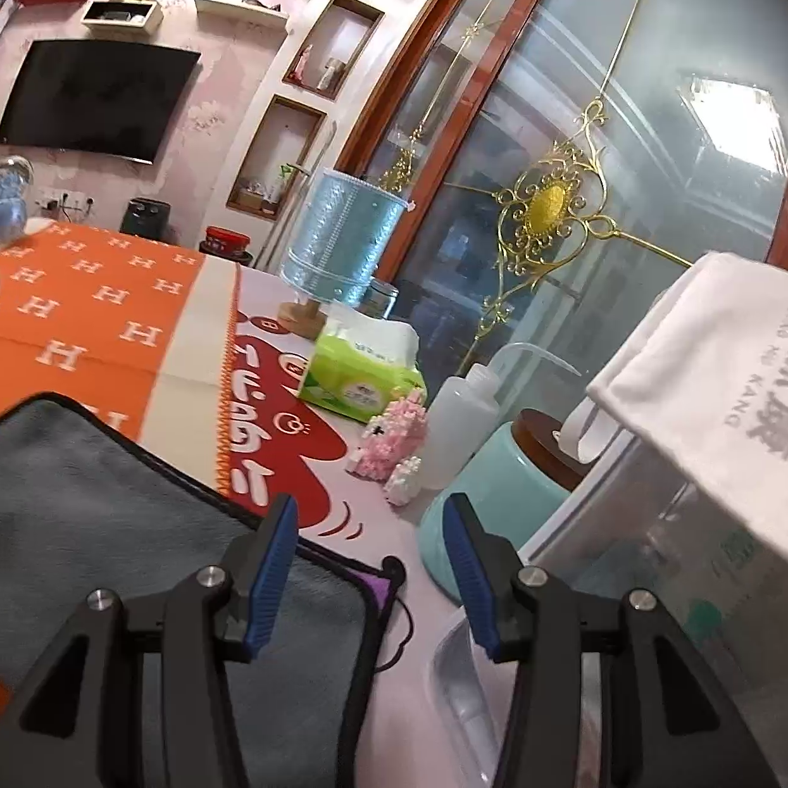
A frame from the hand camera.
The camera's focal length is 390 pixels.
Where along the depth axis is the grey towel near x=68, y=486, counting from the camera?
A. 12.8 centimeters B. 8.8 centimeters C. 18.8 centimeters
C.
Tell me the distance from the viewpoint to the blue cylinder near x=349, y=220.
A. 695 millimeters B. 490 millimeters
B.
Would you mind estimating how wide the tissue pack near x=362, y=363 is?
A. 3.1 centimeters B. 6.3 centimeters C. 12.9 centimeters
C.
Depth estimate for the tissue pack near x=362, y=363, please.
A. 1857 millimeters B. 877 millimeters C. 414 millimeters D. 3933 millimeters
C.
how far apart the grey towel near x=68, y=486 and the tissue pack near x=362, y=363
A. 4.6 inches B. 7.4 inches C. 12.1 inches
C.
